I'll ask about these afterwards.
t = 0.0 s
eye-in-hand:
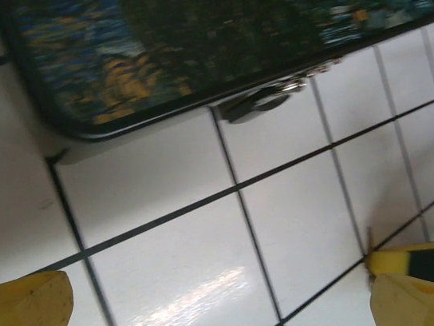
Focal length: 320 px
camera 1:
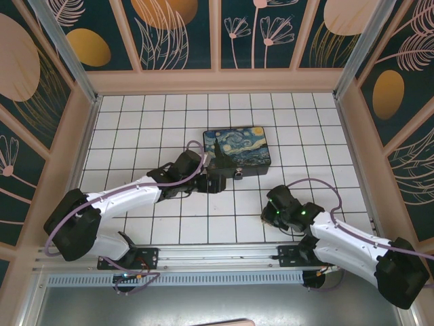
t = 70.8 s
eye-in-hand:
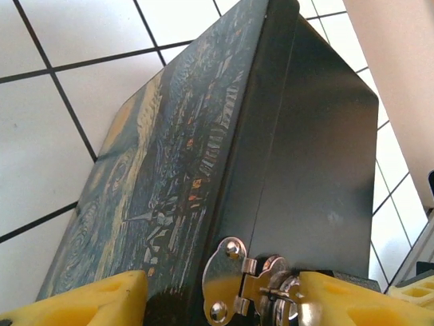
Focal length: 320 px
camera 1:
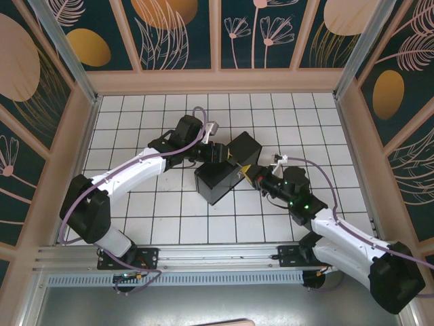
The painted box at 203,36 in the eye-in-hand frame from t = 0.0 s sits eleven centimetres from the camera.
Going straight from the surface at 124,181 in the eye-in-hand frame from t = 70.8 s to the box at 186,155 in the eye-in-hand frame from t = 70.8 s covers six centimetres.
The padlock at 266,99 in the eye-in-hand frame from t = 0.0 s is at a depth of seventeen centimetres.
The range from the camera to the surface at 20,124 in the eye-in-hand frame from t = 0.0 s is fifteen centimetres.
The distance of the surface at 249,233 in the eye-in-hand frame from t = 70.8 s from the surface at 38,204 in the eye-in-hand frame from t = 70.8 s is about eighteen centimetres.
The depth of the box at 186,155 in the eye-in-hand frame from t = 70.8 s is twelve centimetres.
